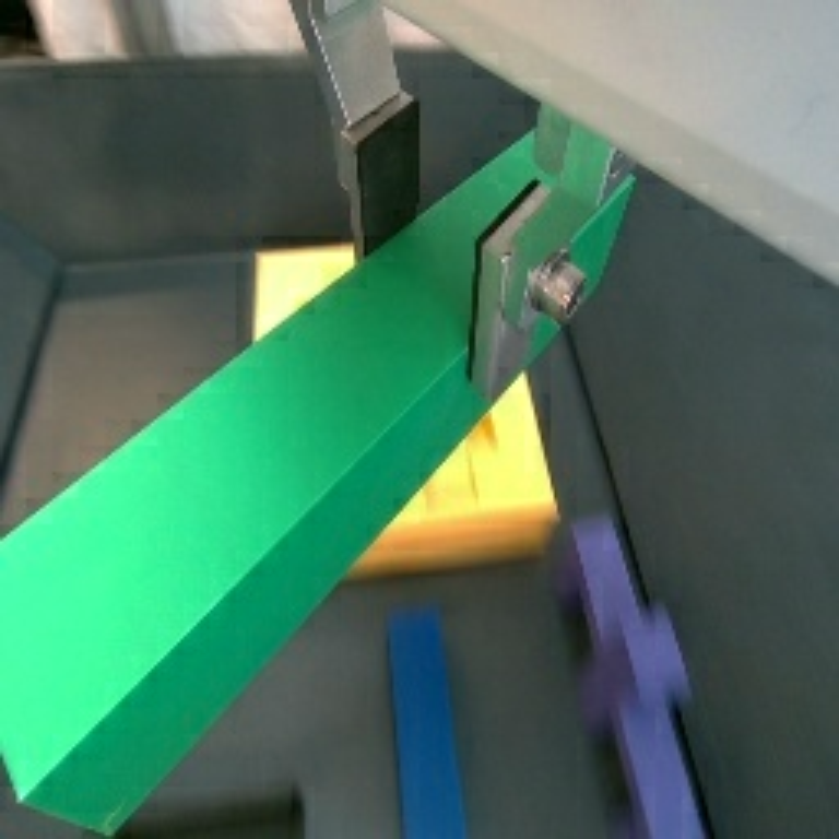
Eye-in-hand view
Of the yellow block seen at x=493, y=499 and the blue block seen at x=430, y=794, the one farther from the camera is the yellow block.
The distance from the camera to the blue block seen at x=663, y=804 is 29.2 cm.
